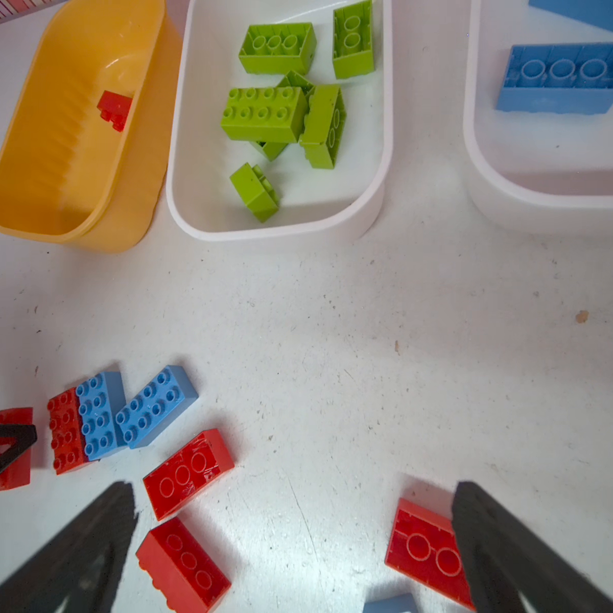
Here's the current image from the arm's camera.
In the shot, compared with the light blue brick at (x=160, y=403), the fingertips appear lower.
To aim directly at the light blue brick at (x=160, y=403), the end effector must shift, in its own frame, down.
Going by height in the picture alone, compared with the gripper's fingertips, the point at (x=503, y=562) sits lower.
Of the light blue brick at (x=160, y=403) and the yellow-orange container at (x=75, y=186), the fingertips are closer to the light blue brick.
